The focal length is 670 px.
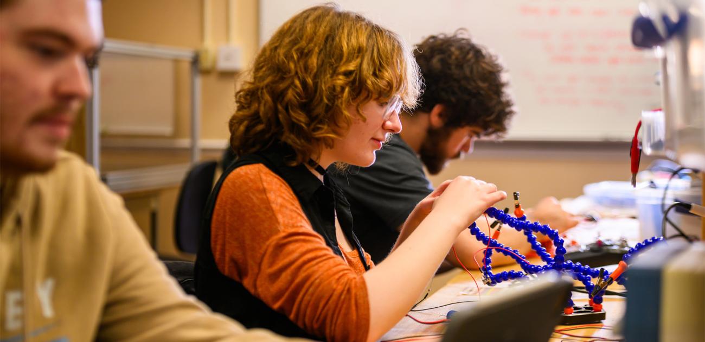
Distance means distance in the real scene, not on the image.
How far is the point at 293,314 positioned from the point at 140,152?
2669 millimetres

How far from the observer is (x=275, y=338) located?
80 cm

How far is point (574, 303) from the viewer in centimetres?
118

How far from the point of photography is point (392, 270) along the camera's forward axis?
0.98m

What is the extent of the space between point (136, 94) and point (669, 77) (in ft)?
9.10

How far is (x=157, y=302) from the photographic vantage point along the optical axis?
0.81m

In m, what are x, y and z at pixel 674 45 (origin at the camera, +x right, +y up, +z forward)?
(0.40, 0.16, 0.85)

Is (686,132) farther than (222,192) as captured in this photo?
No

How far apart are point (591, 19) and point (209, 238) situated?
2.52 meters

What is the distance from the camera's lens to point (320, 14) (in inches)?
45.6

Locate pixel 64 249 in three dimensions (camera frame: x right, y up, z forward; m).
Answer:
(-0.31, -0.08, 0.73)

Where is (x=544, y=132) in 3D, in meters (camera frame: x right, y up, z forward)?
(0.89, 0.18, 3.13)

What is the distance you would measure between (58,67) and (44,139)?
7 centimetres

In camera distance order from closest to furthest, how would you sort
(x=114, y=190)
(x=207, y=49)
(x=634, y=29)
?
(x=634, y=29) < (x=114, y=190) < (x=207, y=49)

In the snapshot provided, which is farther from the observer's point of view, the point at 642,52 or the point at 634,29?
the point at 642,52

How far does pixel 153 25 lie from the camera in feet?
11.4

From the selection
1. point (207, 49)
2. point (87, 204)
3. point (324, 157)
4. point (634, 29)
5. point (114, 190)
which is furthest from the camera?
point (207, 49)

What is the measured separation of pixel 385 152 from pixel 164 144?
207cm

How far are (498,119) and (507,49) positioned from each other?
4.38 feet

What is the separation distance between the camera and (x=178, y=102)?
3.43m

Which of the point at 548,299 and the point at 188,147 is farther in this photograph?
the point at 188,147

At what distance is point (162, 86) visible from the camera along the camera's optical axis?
11.0 feet

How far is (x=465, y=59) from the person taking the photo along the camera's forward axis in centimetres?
188
